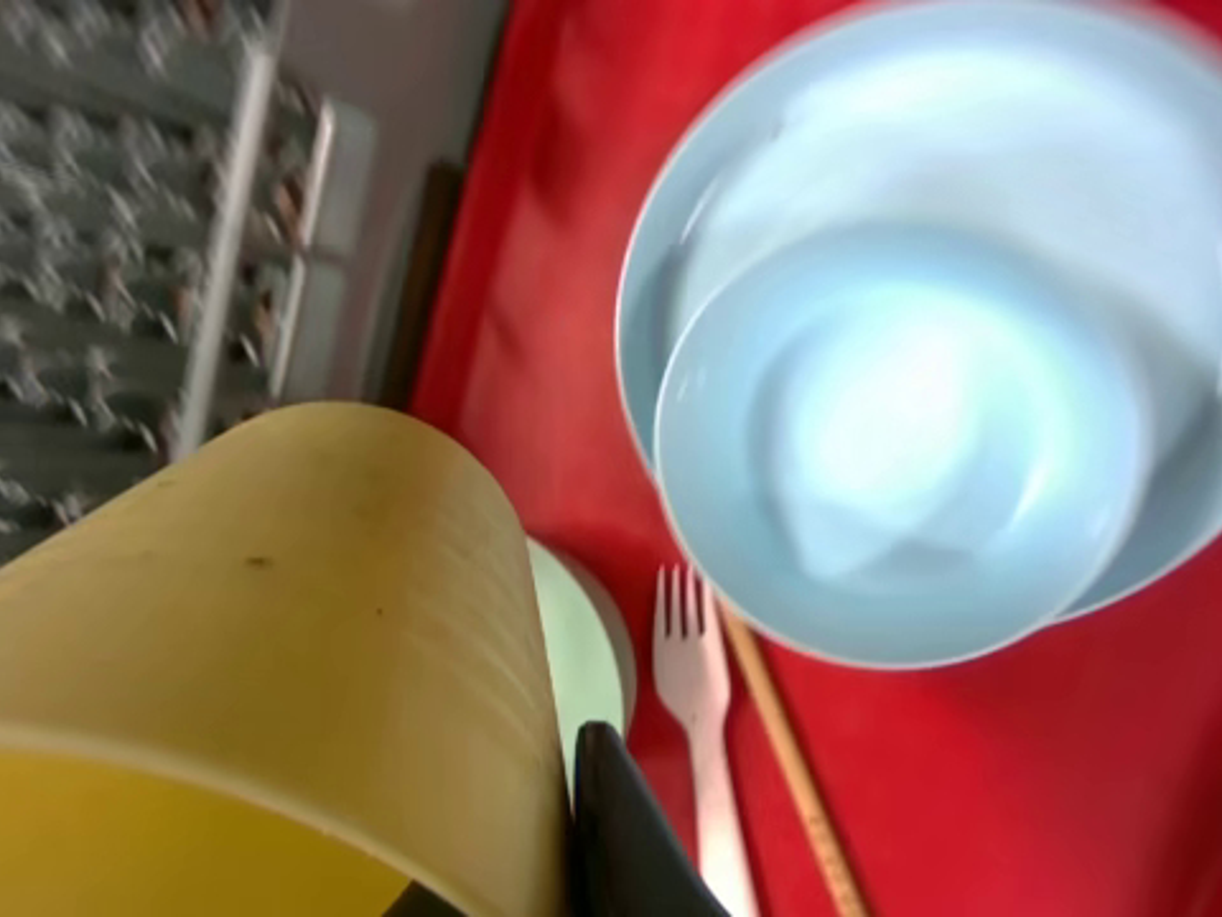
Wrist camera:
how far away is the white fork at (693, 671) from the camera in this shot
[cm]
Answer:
~28 centimeters
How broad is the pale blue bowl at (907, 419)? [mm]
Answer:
~126 millimeters
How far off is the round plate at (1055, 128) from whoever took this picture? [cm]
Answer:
~23 centimeters
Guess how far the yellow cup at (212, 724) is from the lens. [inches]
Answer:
~2 inches
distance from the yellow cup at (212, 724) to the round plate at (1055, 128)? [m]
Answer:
~0.27 meters
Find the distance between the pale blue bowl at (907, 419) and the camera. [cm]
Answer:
~25 centimeters
